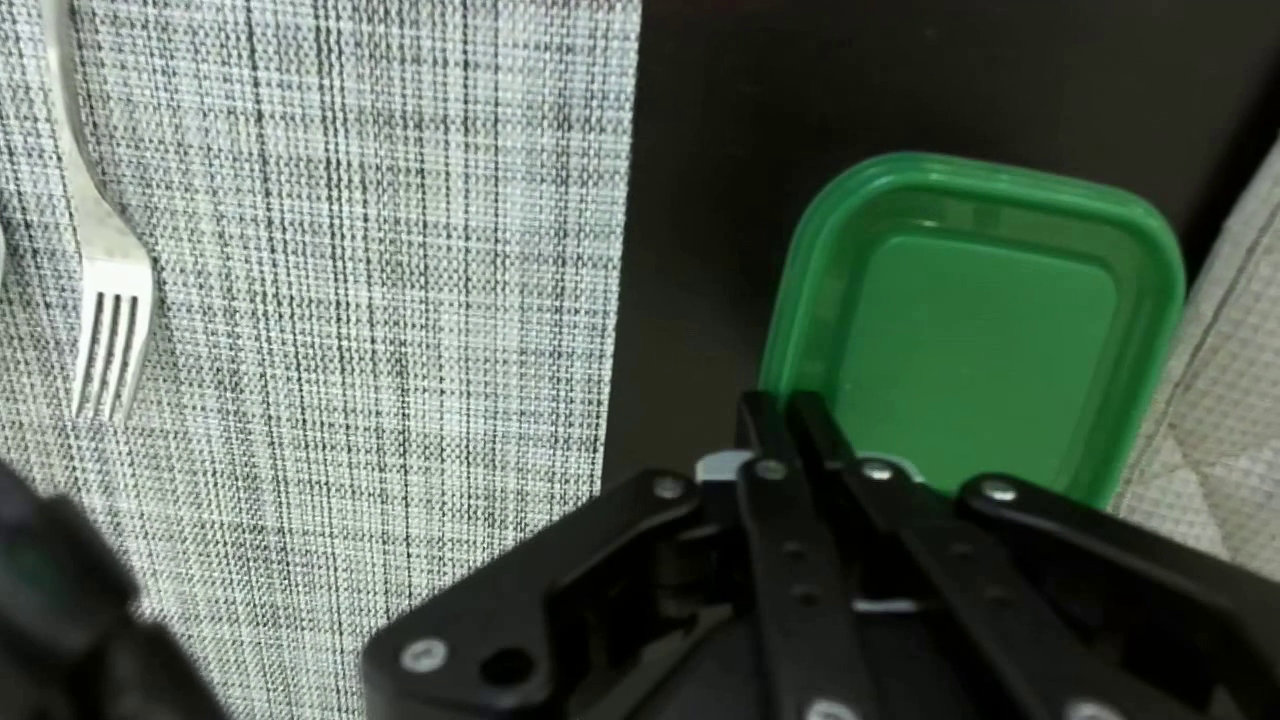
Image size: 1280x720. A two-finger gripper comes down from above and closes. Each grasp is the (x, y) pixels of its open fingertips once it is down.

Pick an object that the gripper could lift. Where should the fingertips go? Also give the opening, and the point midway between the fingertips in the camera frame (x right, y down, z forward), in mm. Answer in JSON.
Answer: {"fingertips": [[49, 347], [183, 377]], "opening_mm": 43, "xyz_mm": [-167, 0, 232]}

